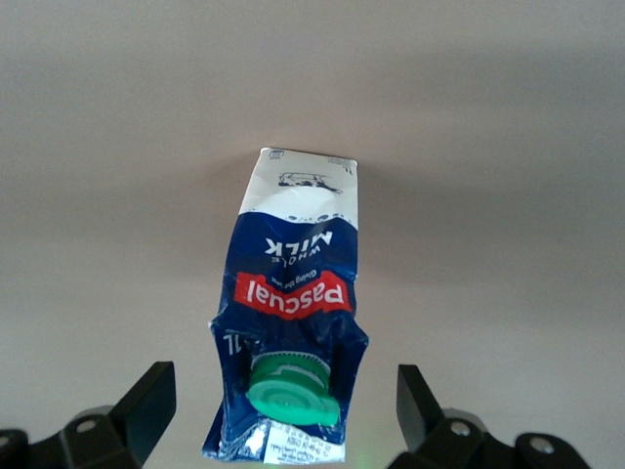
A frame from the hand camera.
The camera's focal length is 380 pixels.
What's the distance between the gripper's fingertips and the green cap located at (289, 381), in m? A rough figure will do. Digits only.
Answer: 0.03
